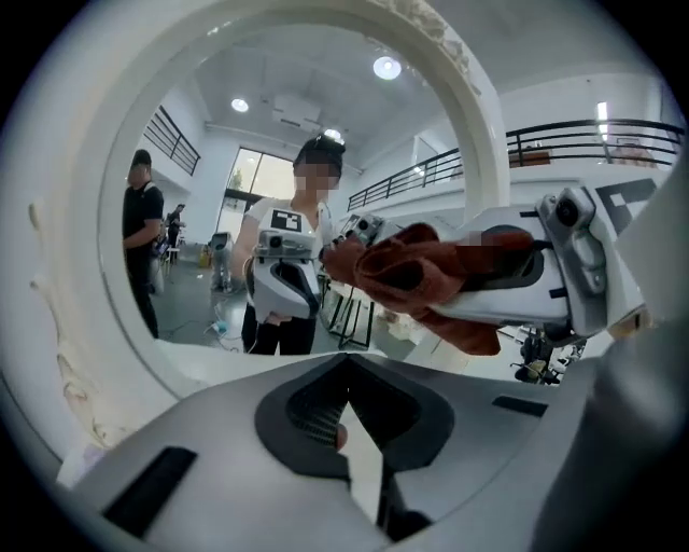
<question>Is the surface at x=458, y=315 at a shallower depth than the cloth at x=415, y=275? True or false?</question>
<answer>False</answer>
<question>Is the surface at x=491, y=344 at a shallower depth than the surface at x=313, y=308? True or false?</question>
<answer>True</answer>
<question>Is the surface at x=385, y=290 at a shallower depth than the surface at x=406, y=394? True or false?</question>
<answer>False</answer>
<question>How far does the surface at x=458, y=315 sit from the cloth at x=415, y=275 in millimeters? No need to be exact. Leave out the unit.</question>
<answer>54</answer>
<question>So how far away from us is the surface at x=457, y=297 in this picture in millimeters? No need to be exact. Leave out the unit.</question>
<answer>97</answer>
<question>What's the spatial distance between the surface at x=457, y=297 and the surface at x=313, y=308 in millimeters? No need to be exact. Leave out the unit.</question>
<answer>123</answer>
